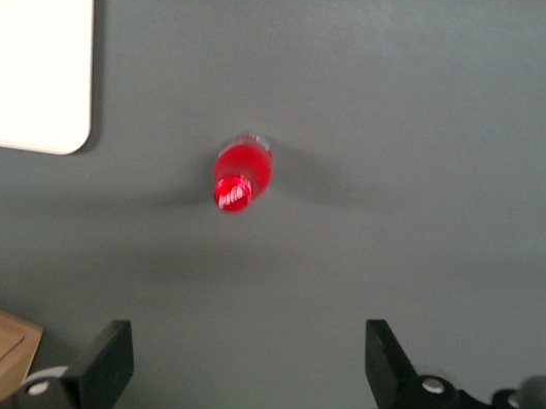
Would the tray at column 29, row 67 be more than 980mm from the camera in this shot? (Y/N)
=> N
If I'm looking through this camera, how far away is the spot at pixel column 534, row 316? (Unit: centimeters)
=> Around 49.5cm.
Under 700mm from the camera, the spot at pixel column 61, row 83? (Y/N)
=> Y
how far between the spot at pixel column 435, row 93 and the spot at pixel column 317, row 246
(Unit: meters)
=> ~0.216m
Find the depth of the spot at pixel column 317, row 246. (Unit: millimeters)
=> I'd say 473mm.
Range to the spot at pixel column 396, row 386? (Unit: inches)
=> The camera is 4.2in from the spot at pixel column 396, row 386.
